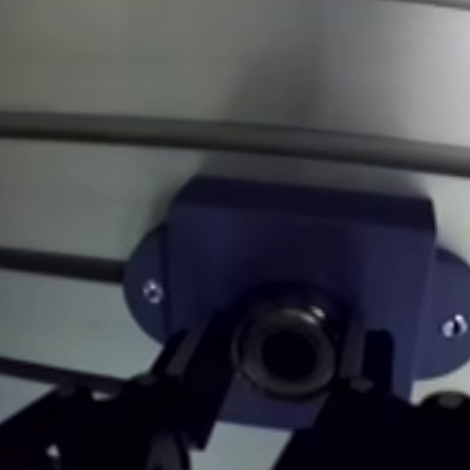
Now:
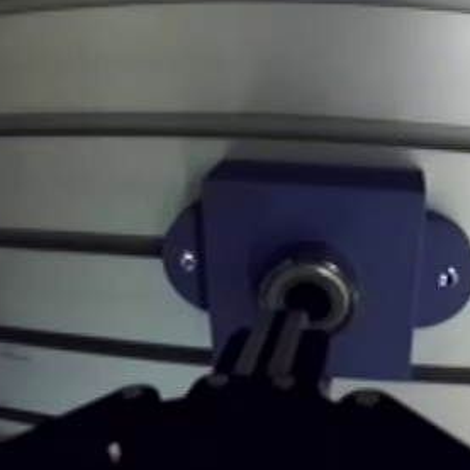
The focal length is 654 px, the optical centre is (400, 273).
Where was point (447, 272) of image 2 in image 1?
[453, 320]
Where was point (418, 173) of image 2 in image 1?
[427, 204]
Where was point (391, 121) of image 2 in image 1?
[392, 139]
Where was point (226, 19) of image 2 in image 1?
[203, 8]
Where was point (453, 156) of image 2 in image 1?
[466, 184]
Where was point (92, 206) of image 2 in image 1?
[43, 220]
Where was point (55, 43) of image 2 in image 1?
[5, 30]
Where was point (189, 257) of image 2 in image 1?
[153, 287]
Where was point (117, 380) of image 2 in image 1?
hidden
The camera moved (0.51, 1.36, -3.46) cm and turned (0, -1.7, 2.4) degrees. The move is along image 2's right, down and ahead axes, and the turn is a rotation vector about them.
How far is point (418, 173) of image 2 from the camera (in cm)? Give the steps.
Match in image 1: (427, 204)
Lens distortion: small
Corrected for the turn = (427, 204) rotated by (0, 1.7, -2.4) degrees = (444, 202)
Disparity in y = 202 - 173 = 29 px
Pixels from centre = 202 - 273 = -71 px
Depth = (focal length * move down - pixels from centre * move ahead) / disparity = (654 * 1.36 - (-71) * (-3.46)) / 29 = (889.44 - 245.66) / 29 = 643.78 / 29 = 22.2 cm
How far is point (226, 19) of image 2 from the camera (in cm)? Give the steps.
Match in image 1: (203, 8)
Lens distortion: too large to triangulate
Depth by eye ~ 20.8 cm
